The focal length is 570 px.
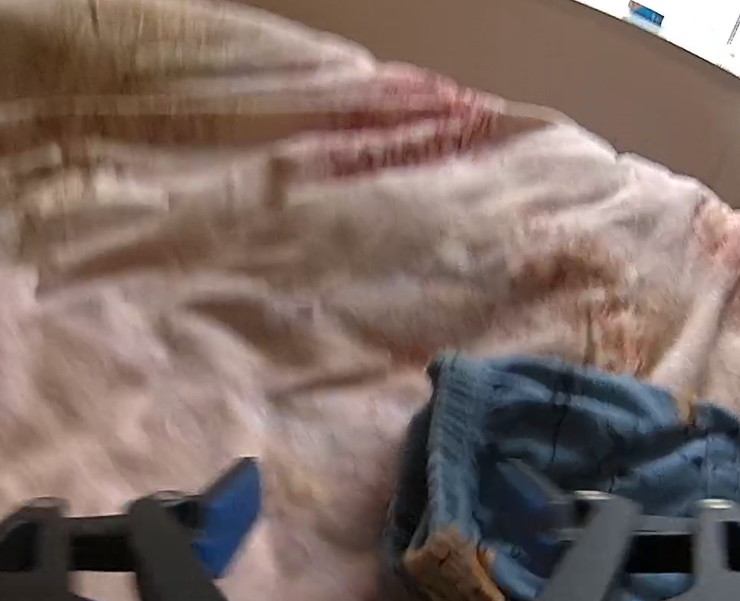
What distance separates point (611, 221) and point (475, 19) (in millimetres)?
1297

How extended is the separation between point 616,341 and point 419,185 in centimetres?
13.6

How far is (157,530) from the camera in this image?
0.275 feet

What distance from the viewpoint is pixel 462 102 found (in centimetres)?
39.1

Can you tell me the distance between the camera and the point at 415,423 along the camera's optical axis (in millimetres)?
218

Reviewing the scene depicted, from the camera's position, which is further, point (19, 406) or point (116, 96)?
point (116, 96)

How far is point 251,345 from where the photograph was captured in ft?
0.782

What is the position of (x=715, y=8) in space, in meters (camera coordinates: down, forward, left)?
(-1.145, 1.711, -1.313)

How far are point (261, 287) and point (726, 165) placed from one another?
1676 millimetres

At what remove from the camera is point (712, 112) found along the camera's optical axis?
1376mm

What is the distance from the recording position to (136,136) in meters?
0.306

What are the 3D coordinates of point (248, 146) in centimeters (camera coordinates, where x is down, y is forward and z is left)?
(-8.8, 31.5, 6.9)

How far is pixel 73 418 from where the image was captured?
0.190m

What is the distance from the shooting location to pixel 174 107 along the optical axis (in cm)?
32.0

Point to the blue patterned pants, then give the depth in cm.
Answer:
(682,490), 21.2 cm

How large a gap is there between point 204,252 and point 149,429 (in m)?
0.095

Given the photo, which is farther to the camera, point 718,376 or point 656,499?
point 718,376

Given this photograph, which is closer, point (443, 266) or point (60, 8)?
point (443, 266)
